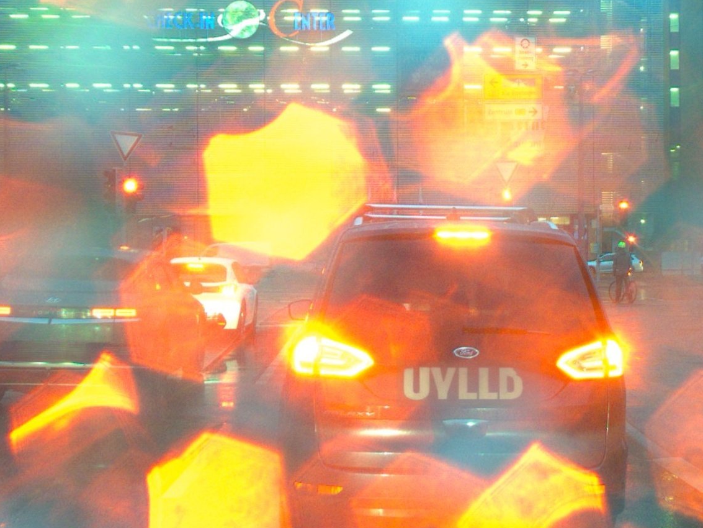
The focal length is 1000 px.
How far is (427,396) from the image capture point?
182 inches

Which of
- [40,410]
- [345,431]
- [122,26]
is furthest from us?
[122,26]

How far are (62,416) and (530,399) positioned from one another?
20.9 ft

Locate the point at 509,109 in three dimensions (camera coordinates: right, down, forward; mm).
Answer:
(4286, -3976, 26839)

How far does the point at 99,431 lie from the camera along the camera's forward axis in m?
9.92

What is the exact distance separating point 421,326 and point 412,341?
102 millimetres

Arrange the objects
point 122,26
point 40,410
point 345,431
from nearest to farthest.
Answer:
point 345,431 → point 40,410 → point 122,26

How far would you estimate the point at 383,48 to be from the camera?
26846mm

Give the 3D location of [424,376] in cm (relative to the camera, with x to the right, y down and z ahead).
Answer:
(35, 50, 472)

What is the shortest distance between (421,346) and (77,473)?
6.12m

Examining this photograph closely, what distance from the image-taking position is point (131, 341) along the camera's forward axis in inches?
396

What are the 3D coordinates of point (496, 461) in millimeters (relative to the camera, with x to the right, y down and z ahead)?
(675, 874, 4620)

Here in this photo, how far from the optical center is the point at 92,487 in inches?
387

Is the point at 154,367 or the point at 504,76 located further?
the point at 504,76

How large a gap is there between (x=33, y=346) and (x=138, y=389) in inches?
41.4

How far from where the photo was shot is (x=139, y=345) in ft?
33.1

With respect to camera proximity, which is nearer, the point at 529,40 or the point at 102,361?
the point at 102,361

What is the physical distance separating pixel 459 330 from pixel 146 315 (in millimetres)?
5956

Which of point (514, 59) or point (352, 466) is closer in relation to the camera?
point (352, 466)

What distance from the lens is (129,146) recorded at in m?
26.1

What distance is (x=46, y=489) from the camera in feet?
32.4

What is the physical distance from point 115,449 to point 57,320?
1.32m

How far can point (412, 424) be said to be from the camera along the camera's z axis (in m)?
4.64
